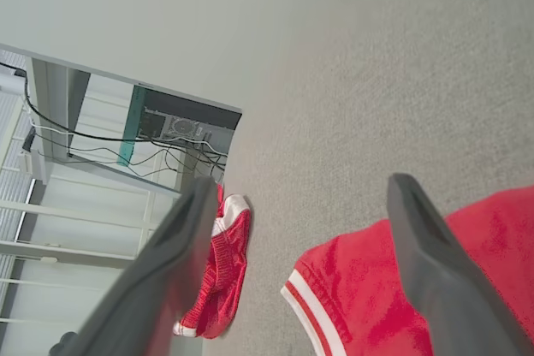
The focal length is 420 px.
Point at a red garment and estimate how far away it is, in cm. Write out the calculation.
Pixel: (211, 315)
Edges: (199, 335), (243, 197)
Span in the image = √((243 − 199)² + (335 − 197)²) = 145 px
Actual span ≈ 15.3 cm
Distance from the camera = focal length × actual span ÷ span in the image = 420 × 15.3 ÷ 145 = 44.3 cm
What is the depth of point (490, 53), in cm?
18.2
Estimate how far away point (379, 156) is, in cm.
24.1
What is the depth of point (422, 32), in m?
0.233
